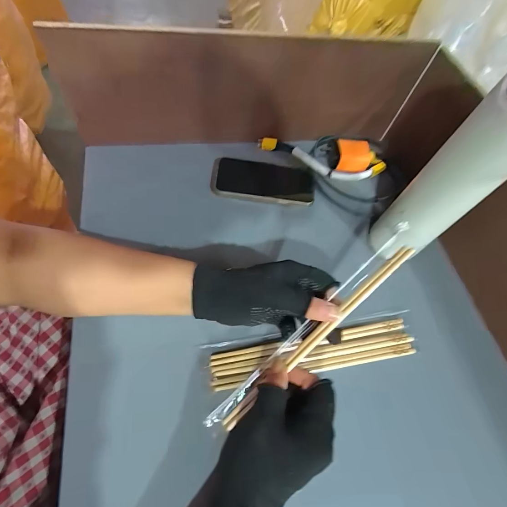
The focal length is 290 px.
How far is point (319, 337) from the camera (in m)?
0.267
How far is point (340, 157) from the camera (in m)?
0.446
